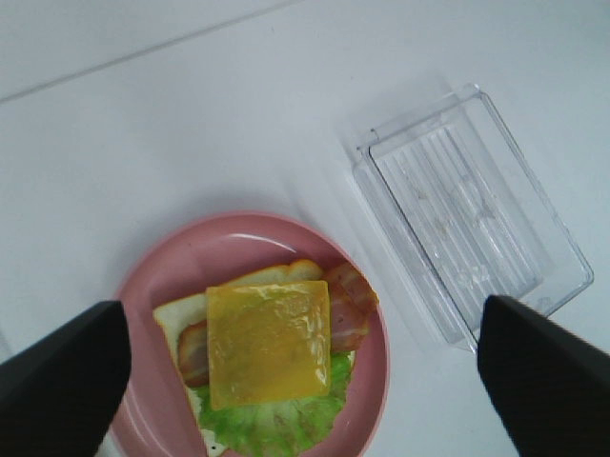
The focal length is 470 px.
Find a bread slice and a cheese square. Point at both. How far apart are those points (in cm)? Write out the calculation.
Bread slice: at (176, 314), depth: about 33.3 cm
Cheese square: at (268, 328), depth: about 33.4 cm
Offset across the image: about 6.5 cm
Depth offset = 33.4 - 33.3 = 0.1 cm
Total distance = sqrt(offset across the image^2 + depth offset^2) = sqrt(6.5^2 + 0.1^2) = 6.5 cm
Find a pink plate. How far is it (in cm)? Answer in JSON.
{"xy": [219, 248], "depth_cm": 36.4}
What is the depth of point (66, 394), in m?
0.091
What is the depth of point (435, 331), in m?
0.409
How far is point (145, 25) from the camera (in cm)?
39.2
